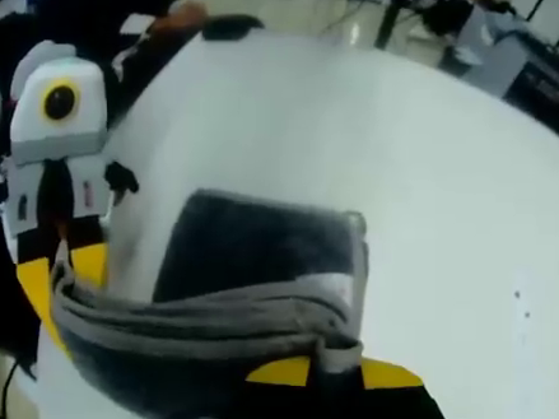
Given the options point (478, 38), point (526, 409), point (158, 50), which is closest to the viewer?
point (526, 409)

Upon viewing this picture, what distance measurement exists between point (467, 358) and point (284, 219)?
24.7cm

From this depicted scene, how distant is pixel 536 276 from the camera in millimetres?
246

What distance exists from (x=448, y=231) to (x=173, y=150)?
35.0cm

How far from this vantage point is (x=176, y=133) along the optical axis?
331 millimetres

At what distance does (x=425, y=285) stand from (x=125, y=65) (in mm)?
841

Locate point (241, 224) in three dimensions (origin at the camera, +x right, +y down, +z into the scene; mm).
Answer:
(-35, 14, 248)

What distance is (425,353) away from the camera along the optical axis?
0.690 feet

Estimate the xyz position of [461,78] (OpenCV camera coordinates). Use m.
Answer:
(1.528, -1.227, 1.790)

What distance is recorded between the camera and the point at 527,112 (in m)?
1.39

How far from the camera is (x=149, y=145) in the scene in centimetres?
32.1

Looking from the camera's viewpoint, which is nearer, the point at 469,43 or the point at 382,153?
the point at 382,153

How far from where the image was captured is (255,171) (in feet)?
1.00

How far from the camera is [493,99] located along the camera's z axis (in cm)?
44.6

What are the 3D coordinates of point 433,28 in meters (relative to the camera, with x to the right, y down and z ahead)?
(1.631, -2.177, 2.239)

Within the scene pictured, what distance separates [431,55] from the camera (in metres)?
2.00

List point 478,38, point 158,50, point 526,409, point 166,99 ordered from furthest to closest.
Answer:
point 478,38
point 158,50
point 166,99
point 526,409

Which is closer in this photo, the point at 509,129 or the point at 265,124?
the point at 265,124

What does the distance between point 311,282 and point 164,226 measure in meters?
0.16

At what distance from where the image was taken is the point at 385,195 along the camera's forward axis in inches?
11.65

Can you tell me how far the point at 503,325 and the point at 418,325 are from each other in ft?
0.43

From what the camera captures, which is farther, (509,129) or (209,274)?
(509,129)

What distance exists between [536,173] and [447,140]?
239 millimetres
